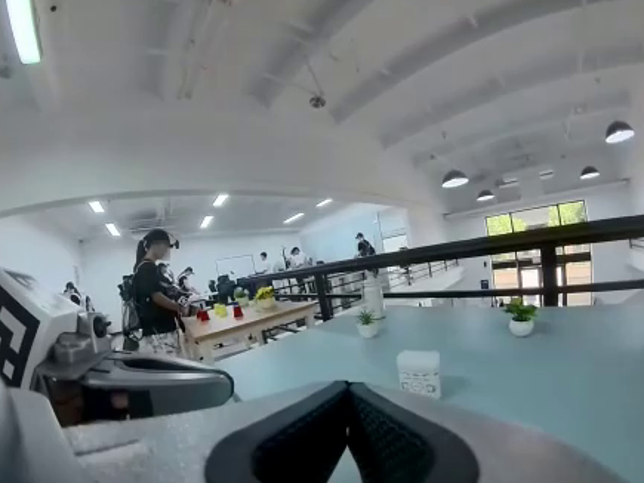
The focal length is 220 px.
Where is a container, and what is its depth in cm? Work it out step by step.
Pixel: (418, 375)
Edges: (398, 374), (440, 374)
Apparent size = 440 - 398 = 42 px
Actual size ≈ 7.1 cm
Distance = focal length × actual size / apparent size = 220 × 7.1 / 42 = 37.2 cm
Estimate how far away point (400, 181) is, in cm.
536.0
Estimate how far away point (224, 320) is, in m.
1.445
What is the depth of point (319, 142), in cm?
376.1
